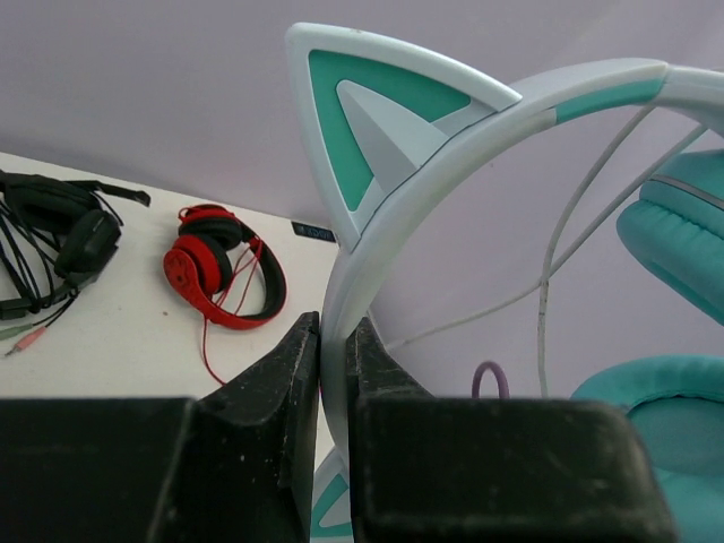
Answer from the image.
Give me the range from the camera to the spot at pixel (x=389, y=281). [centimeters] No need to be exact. 91 cm.
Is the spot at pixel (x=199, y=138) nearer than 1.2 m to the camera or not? Yes.
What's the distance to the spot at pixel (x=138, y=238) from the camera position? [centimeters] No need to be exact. 61 cm.
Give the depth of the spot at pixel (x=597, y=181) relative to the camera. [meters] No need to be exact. 0.66 m.
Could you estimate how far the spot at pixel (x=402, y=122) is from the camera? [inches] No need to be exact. 4 in.
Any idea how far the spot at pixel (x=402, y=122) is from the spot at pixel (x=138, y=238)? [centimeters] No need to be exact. 59 cm.
